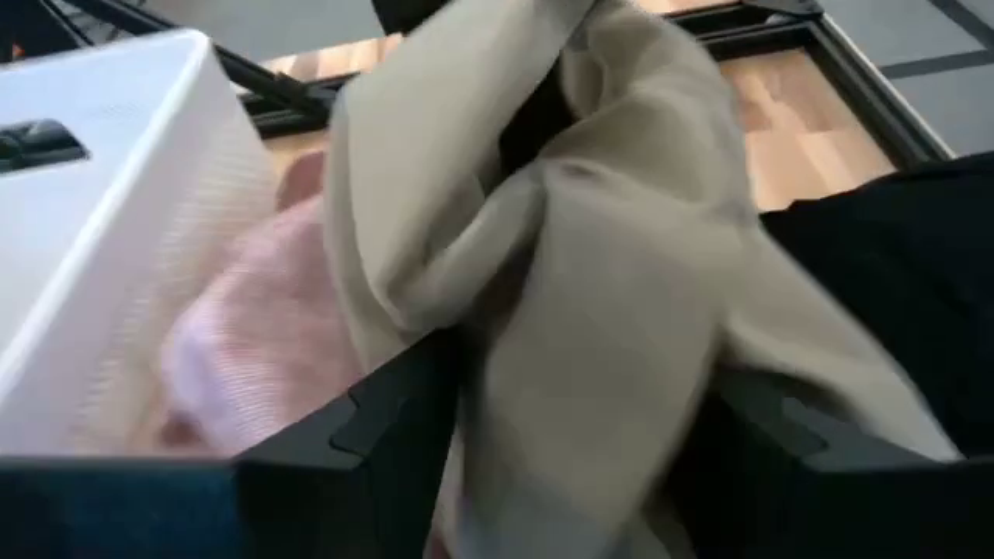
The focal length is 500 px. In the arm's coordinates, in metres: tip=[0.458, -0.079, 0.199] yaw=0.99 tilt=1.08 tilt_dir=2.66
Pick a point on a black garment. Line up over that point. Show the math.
Black garment: at (892, 241)
Spot straight below the gripper: (547, 367)
Gap right in the image ≈ 0.156 m
Gap up in the image ≈ 0.107 m
Image right, in the arm's axes = (cos(yaw), sin(yaw)) = (cos(0.99), sin(0.99)) = (0.549, 0.836)
Image up, in the arm's axes = (-sin(yaw), cos(yaw)) = (-0.836, 0.549)
Move = gap right × image right + gap up × image up = 0.156 × (0.549, 0.836) + 0.107 × (-0.836, 0.549) = (-0.004, 0.189) m
Goal = tip + move = (0.458, -0.079) + (-0.004, 0.189) = (0.454, 0.110) m
Length of the move = √((-0.004)² + 0.189²) = 0.189 m
Lined up before moving (within 0.02 m)? 0.189 ≥ 0.02, so no
